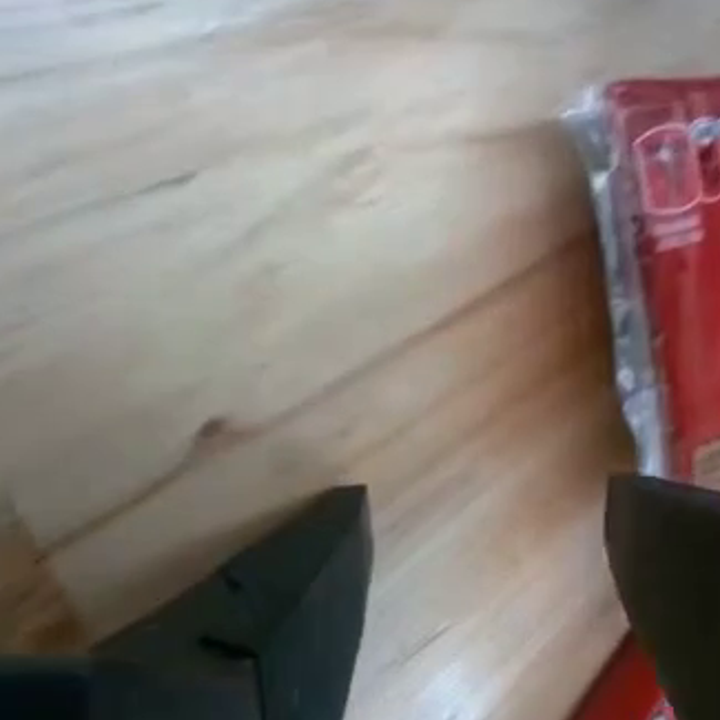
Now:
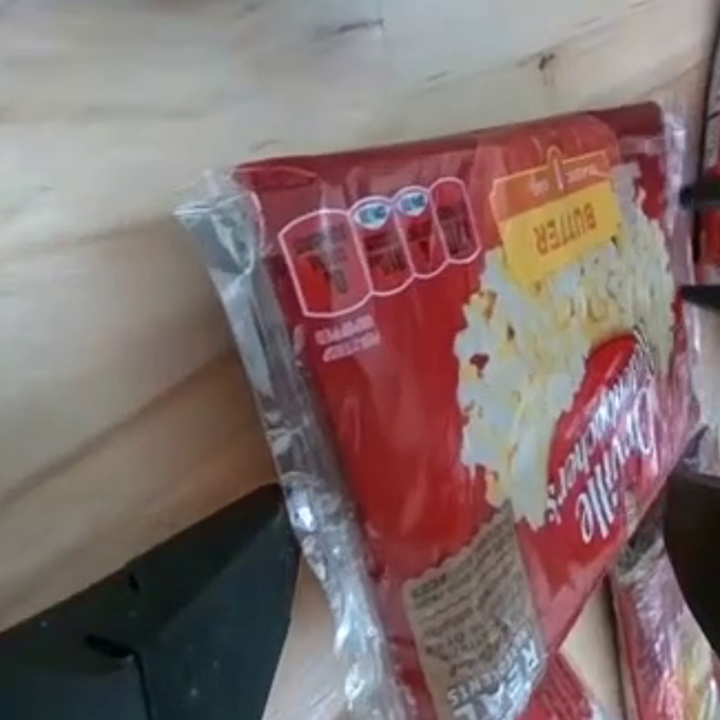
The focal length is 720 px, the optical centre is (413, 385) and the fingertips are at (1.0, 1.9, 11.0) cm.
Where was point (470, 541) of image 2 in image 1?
out of view
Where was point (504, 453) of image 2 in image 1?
out of view
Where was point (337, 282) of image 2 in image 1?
[676, 185]
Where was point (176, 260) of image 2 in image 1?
[543, 160]
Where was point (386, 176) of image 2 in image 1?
[714, 101]
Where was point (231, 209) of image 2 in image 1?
[601, 117]
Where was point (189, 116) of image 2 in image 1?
[554, 43]
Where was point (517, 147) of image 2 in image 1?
out of view
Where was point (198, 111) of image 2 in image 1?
[560, 40]
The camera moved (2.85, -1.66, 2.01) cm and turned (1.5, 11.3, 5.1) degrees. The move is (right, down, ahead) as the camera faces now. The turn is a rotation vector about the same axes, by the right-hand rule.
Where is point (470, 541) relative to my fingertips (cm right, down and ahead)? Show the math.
Same point in image 1: out of view, so can't triangulate
Estimated depth ≈ 12.5 cm
Right of the camera = (x - centre x) · depth / focal length = (470 - 413) · 12.5 / 720 = 1.0 cm
Down from the camera = (y - centre y) · depth / focal length = (541 - 385) · 12.5 / 720 = 2.7 cm
Offset = (right, down, depth) - fingertips = (1.0, 2.7, 12.5) - (1.0, 1.9, 11.0) = (0.0, 0.8, 1.5) cm
If I closed now, would that point be between the fingertips? maybe
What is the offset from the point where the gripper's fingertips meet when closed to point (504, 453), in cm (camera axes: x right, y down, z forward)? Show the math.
Same point in image 1: out of view, so can't triangulate
Estimated depth ≈ 13.4 cm
Right of the camera = (x - centre x) · depth / focal length = (504 - 413) · 13.4 / 720 = 1.7 cm
Down from the camera = (y - centre y) · depth / focal length = (453 - 385) · 13.4 / 720 = 1.3 cm
Offset = (right, down, depth) - fingertips = (1.7, 1.3, 13.4) - (1.0, 1.9, 11.0) = (0.7, -0.6, 2.4) cm
If I closed now, would that point be between the fingertips? no
